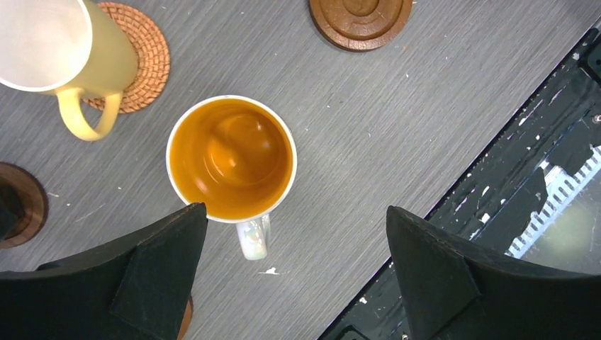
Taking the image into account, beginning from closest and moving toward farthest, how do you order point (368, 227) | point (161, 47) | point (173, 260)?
point (173, 260) → point (161, 47) → point (368, 227)

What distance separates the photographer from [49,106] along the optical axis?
0.308 m

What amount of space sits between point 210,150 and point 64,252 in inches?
7.75

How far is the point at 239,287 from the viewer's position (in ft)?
1.160

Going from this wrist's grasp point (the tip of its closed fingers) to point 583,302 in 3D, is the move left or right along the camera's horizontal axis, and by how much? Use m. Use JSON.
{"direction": "right", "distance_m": 0.047}

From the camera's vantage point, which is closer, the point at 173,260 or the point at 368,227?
the point at 173,260

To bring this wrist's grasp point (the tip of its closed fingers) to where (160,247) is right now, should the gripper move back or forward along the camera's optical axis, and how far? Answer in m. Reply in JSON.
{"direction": "back", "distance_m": 0.050}

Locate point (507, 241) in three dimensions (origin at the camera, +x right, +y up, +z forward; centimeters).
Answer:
(25.5, -8.6, 37.4)

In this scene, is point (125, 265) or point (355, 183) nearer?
point (125, 265)

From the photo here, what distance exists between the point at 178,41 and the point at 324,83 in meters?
0.158

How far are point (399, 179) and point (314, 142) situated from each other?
0.109m

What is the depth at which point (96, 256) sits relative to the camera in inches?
3.19

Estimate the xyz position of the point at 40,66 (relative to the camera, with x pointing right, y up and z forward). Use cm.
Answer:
(-21.0, 8.5, 24.5)

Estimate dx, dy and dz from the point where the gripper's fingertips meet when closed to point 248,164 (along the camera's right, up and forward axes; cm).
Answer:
(-5.3, 2.6, 17.6)

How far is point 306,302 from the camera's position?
36.4 cm

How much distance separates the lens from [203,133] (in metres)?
0.274

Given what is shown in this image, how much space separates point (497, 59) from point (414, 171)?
0.520 feet

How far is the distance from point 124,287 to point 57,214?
32.3cm

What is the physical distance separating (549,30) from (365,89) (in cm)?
22.8

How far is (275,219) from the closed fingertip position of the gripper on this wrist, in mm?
203

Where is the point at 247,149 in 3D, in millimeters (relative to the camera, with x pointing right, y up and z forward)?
(-55, 24, 323)

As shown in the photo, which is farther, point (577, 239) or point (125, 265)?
point (577, 239)

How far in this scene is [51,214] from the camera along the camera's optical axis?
32.2cm

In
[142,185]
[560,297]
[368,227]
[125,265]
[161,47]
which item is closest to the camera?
[560,297]

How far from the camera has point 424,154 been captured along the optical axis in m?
0.354

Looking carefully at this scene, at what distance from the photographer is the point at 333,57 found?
1.083 ft

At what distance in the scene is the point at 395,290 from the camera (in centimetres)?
37.1
